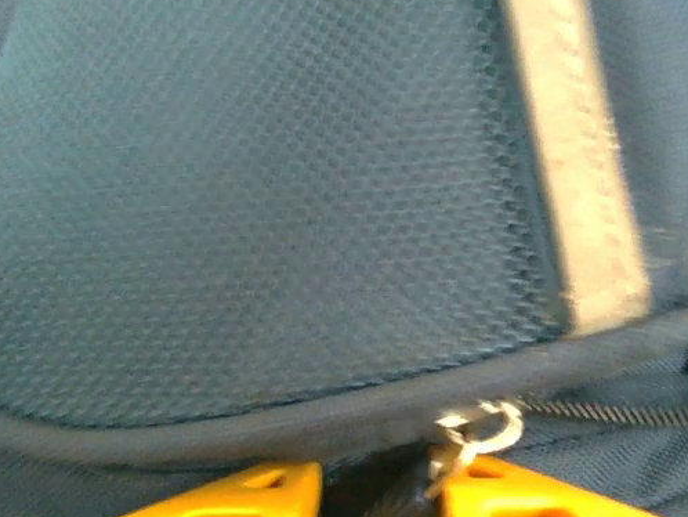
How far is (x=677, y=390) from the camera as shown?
0.093 m

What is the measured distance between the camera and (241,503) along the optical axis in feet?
0.234

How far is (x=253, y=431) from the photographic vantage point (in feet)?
0.227

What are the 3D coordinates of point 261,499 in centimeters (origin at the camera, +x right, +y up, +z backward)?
(-1.1, -3.2, -7.2)

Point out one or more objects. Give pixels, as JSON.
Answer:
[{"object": "metal ring", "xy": [481, 430]}]

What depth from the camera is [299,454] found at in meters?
0.075

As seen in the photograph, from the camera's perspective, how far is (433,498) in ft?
0.234

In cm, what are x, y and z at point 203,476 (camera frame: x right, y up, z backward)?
(-2.3, -3.6, -8.9)

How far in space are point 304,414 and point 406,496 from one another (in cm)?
1.9

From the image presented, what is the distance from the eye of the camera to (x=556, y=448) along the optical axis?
92 millimetres

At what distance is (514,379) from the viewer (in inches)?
2.76

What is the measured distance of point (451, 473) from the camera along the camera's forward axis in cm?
7.5
